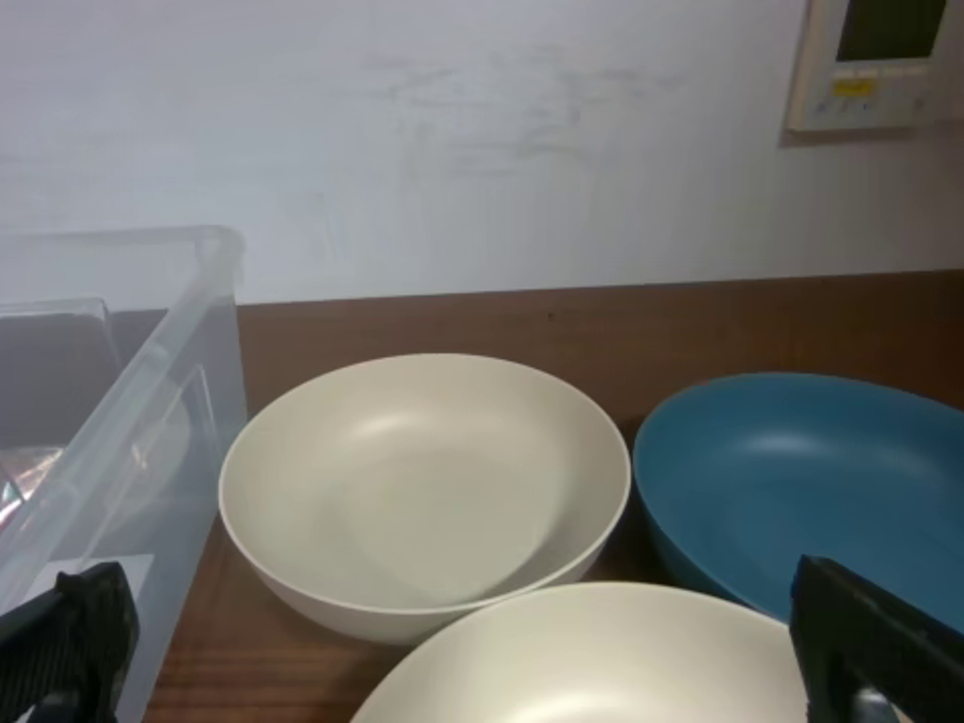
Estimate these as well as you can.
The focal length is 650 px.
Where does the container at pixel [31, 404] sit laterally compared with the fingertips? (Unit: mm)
270 millimeters left.
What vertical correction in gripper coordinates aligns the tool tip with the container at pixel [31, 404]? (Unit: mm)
Move the gripper 129 millimeters down.
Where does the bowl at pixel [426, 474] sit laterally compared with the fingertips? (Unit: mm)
13 millimeters left.
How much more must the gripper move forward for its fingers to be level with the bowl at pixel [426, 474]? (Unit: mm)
Estimated 253 millimeters.
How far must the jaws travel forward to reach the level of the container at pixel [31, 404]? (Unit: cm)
Still 29.5 centimeters.
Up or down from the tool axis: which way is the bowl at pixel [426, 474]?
Move down.
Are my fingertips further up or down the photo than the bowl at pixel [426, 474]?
The fingertips are further down in the photo.
